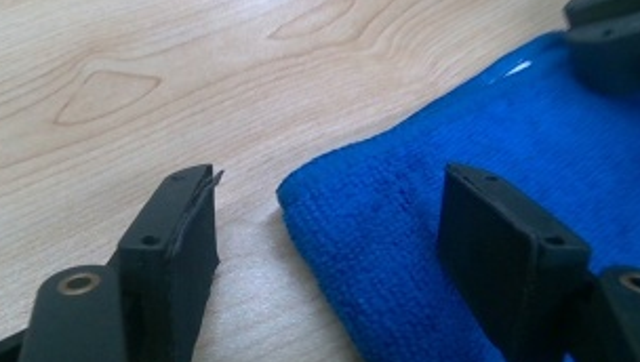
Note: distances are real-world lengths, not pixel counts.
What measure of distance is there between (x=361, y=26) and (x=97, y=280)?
0.396ft

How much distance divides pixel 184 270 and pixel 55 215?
0.06 meters

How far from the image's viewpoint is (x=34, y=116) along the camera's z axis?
11.9 centimetres

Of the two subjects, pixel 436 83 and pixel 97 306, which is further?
pixel 436 83

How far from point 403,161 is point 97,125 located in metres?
0.08

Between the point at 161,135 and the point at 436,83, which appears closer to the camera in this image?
the point at 161,135

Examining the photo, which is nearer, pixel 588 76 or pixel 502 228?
pixel 502 228

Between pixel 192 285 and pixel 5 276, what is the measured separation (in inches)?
2.24

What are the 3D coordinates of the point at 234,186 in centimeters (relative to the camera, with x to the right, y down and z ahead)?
(-2.3, 0.1, 12.1)

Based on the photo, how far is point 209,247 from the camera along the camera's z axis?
0.09 m

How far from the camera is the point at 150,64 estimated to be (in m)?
0.13

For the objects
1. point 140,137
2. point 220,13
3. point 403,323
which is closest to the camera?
point 403,323

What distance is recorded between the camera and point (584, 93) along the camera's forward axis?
0.15 meters

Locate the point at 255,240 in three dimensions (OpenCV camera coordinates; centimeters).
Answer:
(-1.7, 1.5, 11.6)

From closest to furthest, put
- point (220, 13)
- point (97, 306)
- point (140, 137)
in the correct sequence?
point (97, 306) < point (140, 137) < point (220, 13)

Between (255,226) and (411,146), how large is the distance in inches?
1.71

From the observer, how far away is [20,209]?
0.353ft

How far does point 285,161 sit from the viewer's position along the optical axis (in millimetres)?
127

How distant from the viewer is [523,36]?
164 millimetres

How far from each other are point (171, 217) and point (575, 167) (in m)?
0.11

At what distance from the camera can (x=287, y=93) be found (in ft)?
0.45

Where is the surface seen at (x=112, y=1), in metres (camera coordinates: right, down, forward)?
(-0.067, -0.058, 0.140)

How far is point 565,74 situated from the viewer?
0.15 metres
